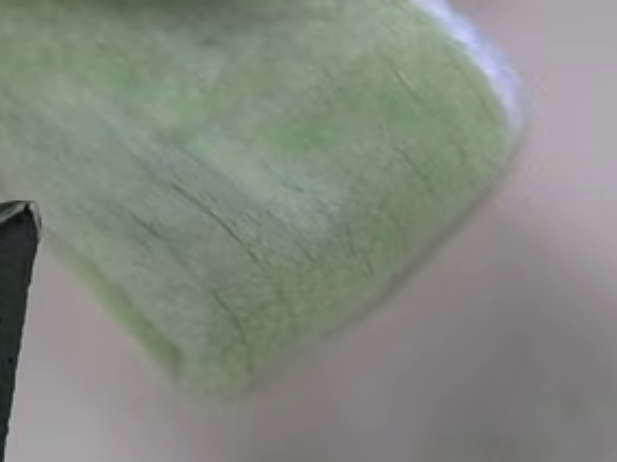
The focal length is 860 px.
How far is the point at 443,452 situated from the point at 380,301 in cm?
3.8

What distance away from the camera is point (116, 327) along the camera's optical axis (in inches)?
7.84

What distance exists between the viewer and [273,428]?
193 mm

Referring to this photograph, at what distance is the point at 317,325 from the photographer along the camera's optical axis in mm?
206

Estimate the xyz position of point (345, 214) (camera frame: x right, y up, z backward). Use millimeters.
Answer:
(9, 5, -224)

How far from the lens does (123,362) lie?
19.6cm

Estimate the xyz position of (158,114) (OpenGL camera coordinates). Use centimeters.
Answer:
(-4.1, 3.2, -23.1)

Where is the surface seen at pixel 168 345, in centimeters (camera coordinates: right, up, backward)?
(-3.2, -2.6, -19.9)

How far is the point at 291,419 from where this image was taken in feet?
0.638

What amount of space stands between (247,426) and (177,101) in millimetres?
92

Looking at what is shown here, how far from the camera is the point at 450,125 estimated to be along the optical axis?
24.7cm

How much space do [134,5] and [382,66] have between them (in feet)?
0.247

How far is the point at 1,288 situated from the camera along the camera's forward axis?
3.46 inches

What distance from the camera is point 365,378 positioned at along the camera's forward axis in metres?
0.202

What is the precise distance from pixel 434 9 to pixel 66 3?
0.376 feet

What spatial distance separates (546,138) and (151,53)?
0.381ft

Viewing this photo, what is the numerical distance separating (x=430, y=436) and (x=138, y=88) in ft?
0.390

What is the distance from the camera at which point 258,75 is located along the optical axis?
0.801 feet
